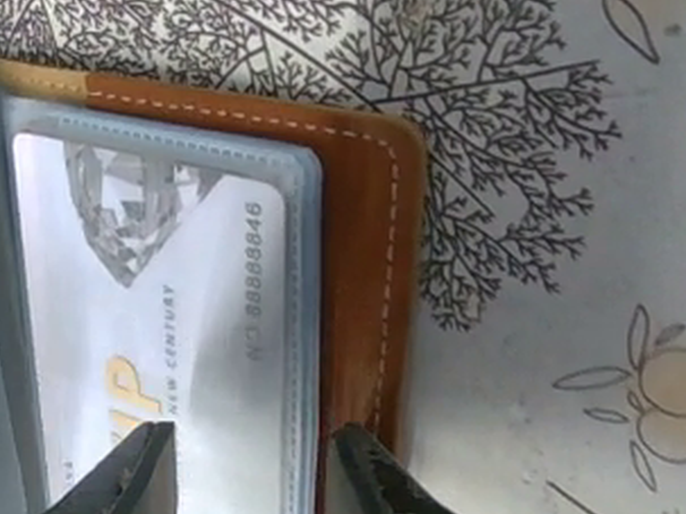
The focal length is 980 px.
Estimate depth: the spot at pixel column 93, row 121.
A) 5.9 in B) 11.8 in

A

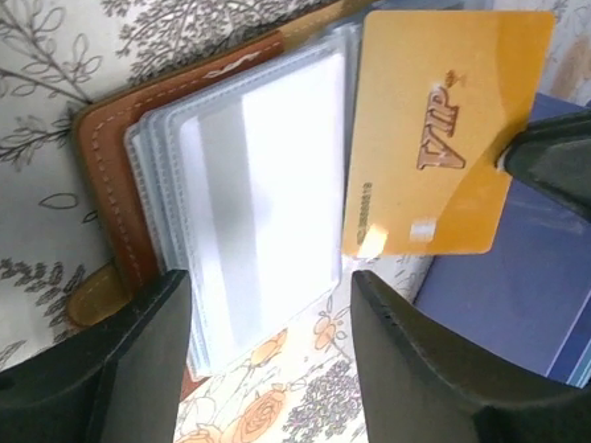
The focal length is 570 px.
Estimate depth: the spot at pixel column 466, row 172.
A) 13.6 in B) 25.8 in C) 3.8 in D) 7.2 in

D

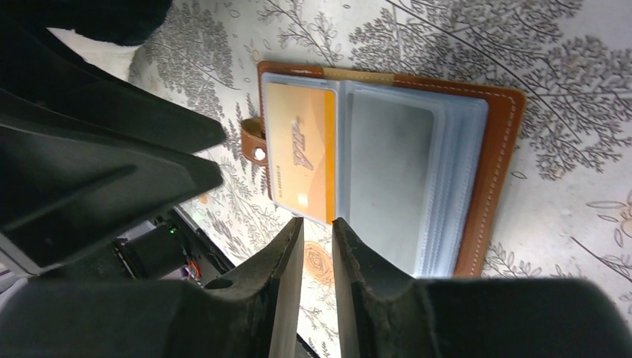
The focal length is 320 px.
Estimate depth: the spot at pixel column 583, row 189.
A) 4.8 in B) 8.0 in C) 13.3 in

A

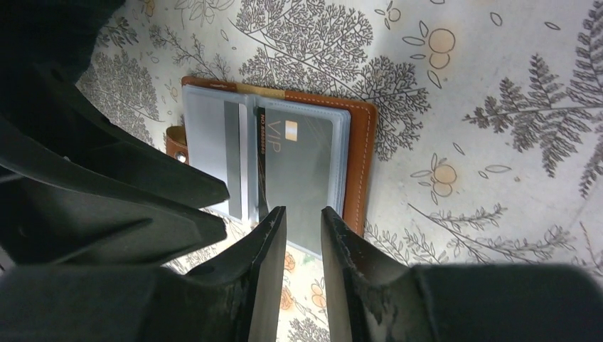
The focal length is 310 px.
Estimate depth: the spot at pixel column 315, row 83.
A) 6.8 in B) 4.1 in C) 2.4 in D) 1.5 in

A

